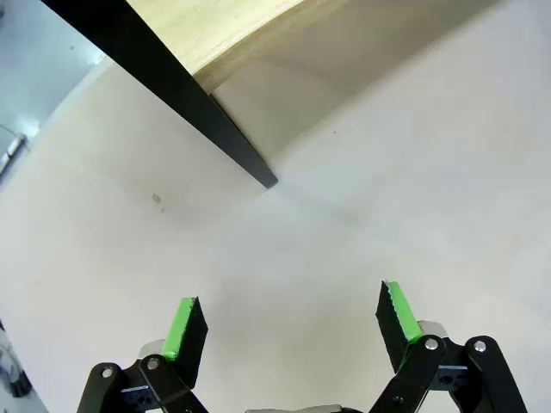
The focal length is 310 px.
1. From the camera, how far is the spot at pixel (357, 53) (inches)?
About 9.6 in
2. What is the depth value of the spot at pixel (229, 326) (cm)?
About 23.7 cm
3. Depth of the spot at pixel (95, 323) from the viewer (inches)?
About 10.0 in
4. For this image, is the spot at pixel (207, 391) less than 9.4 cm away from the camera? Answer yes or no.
No
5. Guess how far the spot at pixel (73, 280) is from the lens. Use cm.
About 26.2 cm
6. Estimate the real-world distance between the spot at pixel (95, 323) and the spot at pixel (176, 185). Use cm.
About 15.9 cm
